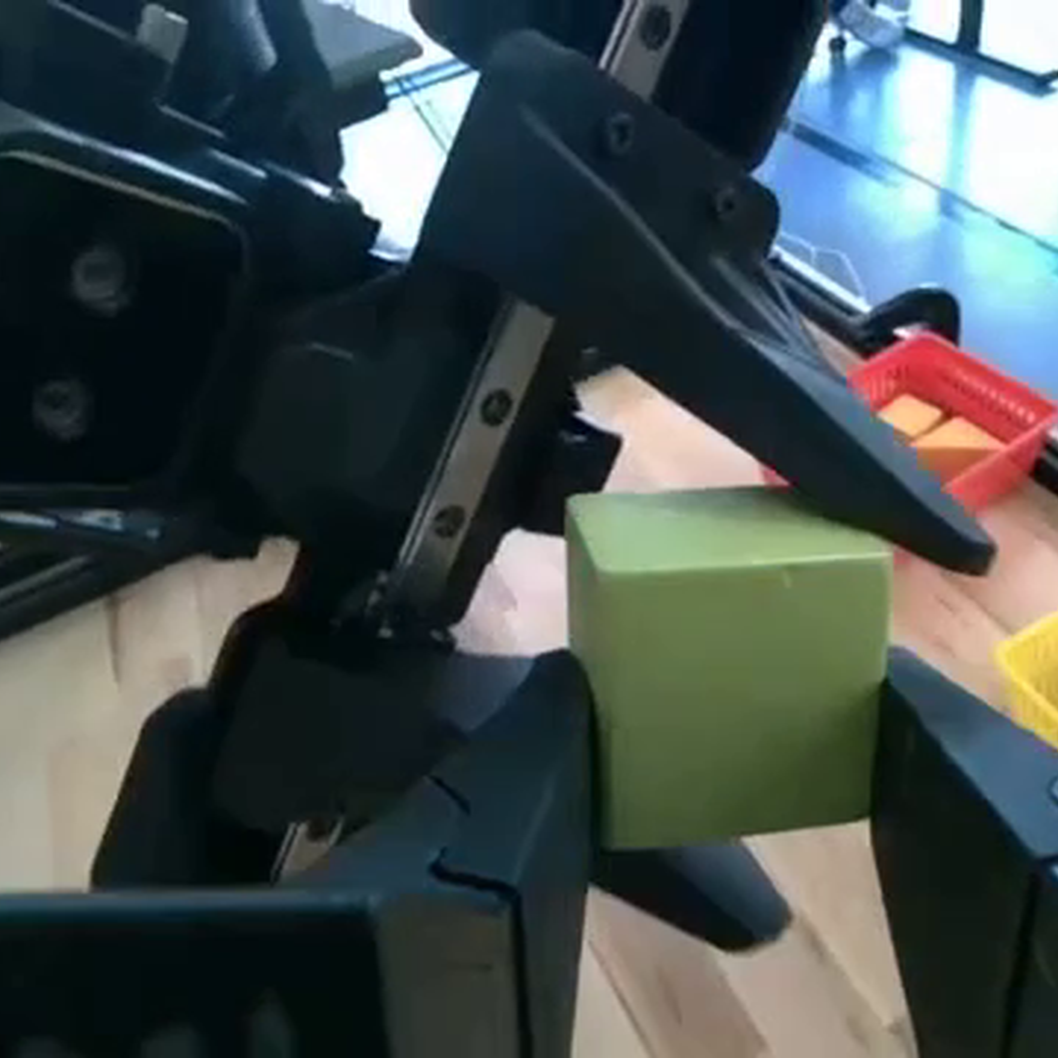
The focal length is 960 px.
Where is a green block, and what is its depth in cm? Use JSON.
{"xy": [724, 589], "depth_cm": 9.3}
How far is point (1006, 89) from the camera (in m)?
3.03
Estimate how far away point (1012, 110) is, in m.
2.92
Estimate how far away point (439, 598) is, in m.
0.16
